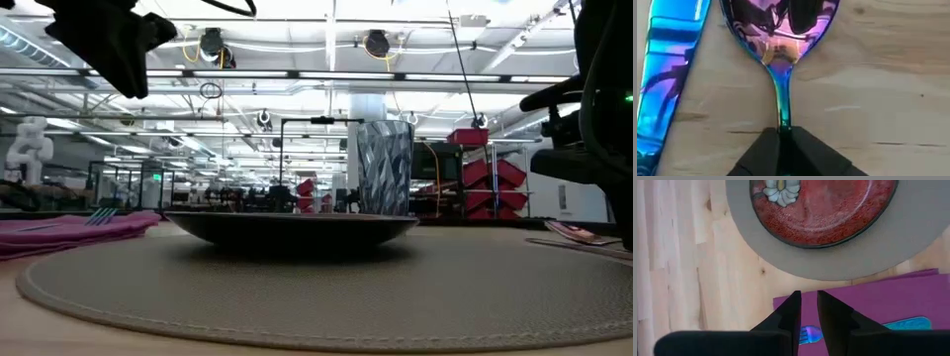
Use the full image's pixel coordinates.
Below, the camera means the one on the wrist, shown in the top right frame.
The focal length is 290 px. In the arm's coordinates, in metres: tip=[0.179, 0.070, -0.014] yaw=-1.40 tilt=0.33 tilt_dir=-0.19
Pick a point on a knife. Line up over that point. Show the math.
Knife: pixel (670, 52)
Where the gripper would land: (782, 137)
Error right in the image ≈ -0.039 m
Error up in the image ≈ 0.030 m
Image right, in the arm's axes = (cos(yaw), sin(yaw)) = (cos(-1.40), sin(-1.40)) = (0.170, -0.985)
Image up, in the arm's axes = (-sin(yaw), cos(yaw)) = (0.985, 0.170)
Move = error right × image right + error up × image up = -0.039 × (0.170, -0.985) + 0.030 × (0.985, 0.170) = (0.023, 0.044) m
Target = tip + move = (0.179, 0.070) + (0.023, 0.044) = (0.202, 0.114) m
Distance to move = √(0.023² + 0.044²) = 0.050 m
Already lined up (within 0.02 m)? 0.050 ≥ 0.02, so no
